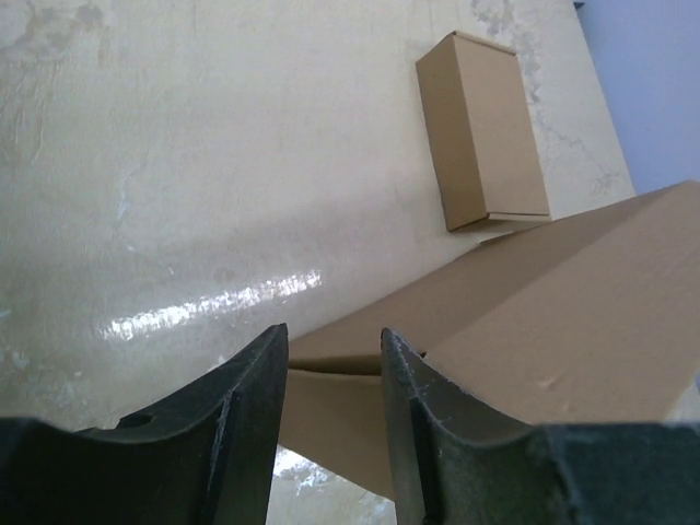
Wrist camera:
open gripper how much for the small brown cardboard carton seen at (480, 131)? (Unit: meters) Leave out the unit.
0.106

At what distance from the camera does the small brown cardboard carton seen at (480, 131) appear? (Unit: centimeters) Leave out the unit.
38.4

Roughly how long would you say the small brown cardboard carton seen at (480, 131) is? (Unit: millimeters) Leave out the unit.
181

